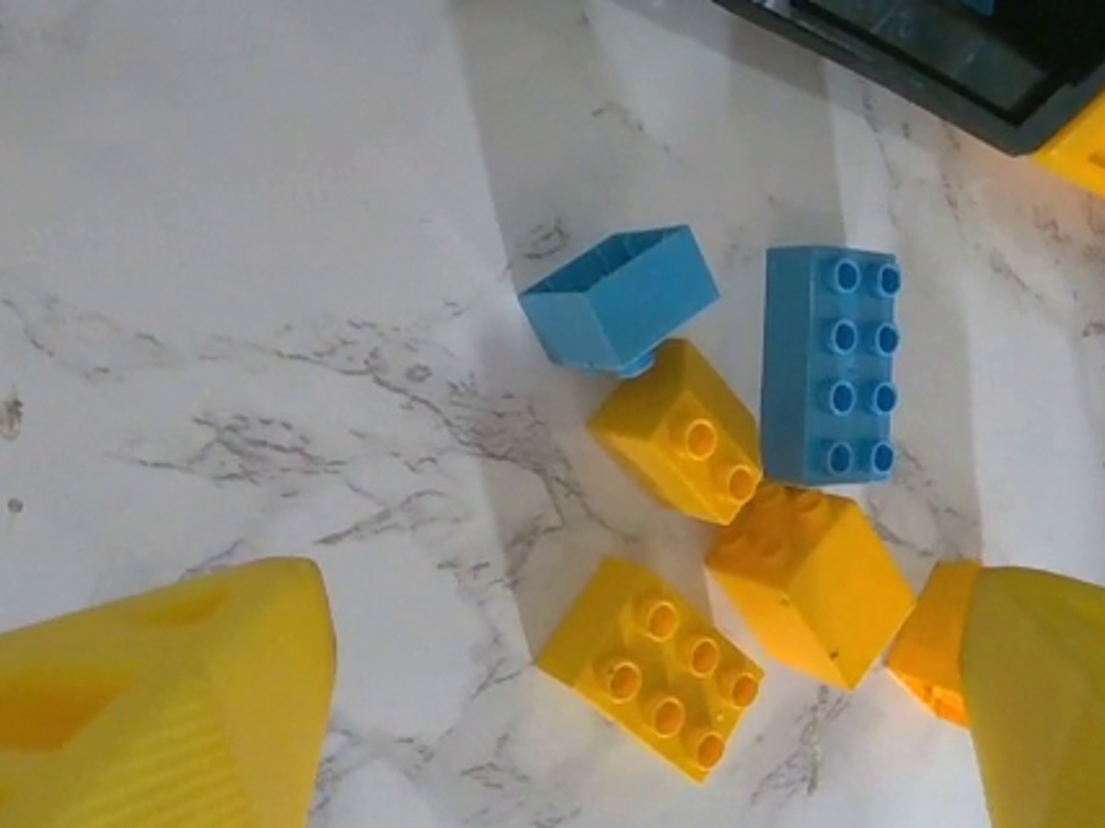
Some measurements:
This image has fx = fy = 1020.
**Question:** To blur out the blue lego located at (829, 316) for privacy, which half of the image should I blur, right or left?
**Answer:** Right.

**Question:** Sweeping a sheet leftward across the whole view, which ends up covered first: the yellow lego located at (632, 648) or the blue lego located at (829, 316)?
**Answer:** The blue lego.

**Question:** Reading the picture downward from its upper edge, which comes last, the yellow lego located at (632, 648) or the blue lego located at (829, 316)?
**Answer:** The yellow lego.

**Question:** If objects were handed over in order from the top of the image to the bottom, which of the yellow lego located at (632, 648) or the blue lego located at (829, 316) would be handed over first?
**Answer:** The blue lego.

